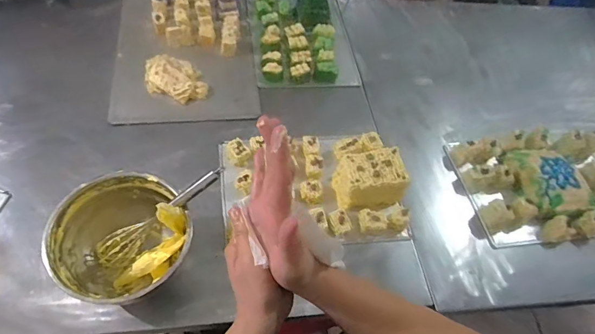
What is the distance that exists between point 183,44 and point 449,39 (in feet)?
2.42

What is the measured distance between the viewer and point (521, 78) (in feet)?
3.58

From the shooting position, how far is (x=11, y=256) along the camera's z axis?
2.029ft

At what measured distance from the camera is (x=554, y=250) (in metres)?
0.81

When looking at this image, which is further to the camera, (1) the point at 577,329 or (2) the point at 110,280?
(1) the point at 577,329

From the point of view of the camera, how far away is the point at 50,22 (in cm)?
98.6

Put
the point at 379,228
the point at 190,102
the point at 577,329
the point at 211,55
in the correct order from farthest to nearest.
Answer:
1. the point at 577,329
2. the point at 211,55
3. the point at 190,102
4. the point at 379,228

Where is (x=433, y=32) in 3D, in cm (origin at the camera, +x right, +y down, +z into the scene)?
(37.7, -37.7, 117.9)

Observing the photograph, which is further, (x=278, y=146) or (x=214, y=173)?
(x=214, y=173)

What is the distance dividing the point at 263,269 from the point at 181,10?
31.98 inches

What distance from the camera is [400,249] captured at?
0.75 meters

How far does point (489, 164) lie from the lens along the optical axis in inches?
35.89

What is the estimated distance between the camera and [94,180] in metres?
0.61

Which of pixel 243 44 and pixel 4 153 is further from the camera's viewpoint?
pixel 243 44

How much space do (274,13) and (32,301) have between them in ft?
2.85

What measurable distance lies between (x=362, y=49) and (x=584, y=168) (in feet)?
1.91

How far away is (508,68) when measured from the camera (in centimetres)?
111.1

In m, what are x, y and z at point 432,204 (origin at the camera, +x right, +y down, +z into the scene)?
(0.272, 0.079, 0.829)

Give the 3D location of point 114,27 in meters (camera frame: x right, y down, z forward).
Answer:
(-0.477, -0.360, 0.988)

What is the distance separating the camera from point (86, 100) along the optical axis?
0.84 metres

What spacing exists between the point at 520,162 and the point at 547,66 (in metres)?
0.37

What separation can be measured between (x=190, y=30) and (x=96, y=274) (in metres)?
0.63

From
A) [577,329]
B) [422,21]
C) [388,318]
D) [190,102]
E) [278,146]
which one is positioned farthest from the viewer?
[577,329]
